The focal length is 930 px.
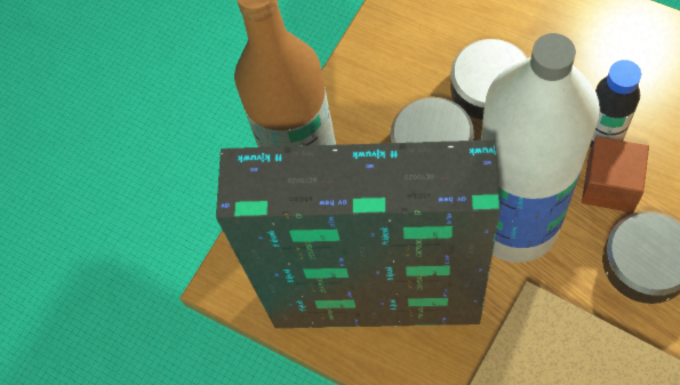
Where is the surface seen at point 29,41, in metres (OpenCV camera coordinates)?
(-0.699, -0.339, 2.092)

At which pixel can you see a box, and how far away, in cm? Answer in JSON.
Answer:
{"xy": [364, 230], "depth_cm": 67.0}

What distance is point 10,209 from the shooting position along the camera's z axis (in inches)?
75.58

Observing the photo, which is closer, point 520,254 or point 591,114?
point 591,114

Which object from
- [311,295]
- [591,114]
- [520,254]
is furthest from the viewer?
[520,254]

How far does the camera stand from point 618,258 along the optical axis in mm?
866

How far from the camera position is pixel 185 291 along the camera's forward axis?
3.044 ft

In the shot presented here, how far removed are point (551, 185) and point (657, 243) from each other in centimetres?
18.4

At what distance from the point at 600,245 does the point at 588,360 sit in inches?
5.25

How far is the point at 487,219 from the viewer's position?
25.62 inches

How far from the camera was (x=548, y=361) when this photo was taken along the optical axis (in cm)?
83.0

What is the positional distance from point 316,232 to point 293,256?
2.11 inches

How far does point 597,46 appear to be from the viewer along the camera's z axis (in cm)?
100.4

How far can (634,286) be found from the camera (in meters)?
0.855

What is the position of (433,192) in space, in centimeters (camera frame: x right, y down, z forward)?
(6.5, 0.0, 64.4)

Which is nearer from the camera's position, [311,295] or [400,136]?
[311,295]

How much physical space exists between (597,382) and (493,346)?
96 millimetres

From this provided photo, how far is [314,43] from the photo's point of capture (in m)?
2.024

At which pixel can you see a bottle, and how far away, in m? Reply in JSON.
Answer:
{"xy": [279, 75], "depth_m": 0.767}
